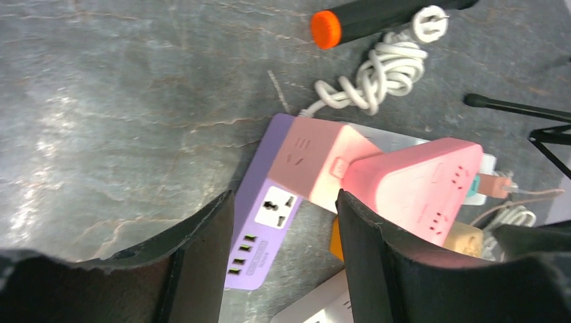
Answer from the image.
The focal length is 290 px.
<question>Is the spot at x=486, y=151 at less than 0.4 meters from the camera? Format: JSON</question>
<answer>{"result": false}</answer>
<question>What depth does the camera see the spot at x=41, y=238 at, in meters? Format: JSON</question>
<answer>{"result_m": 0.205}</answer>
